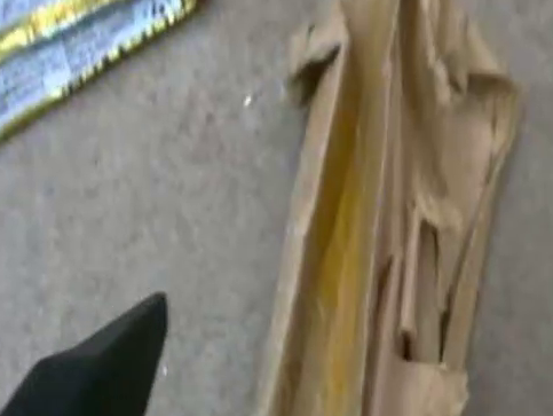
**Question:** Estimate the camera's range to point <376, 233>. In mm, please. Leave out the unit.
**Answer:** 141

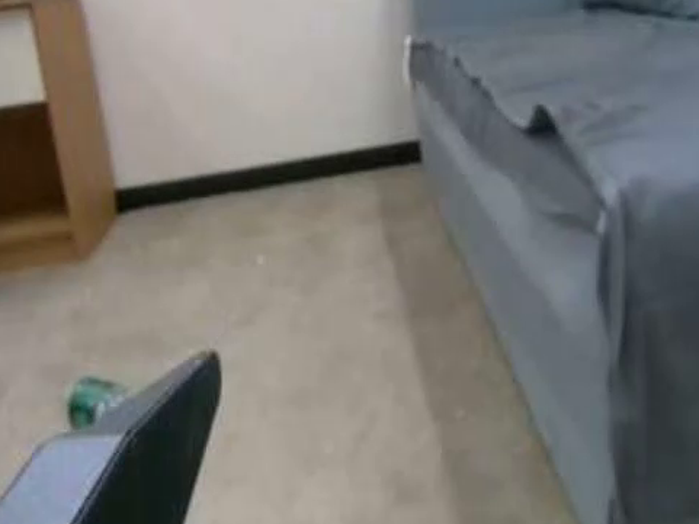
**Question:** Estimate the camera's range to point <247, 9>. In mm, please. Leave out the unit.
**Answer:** 1900

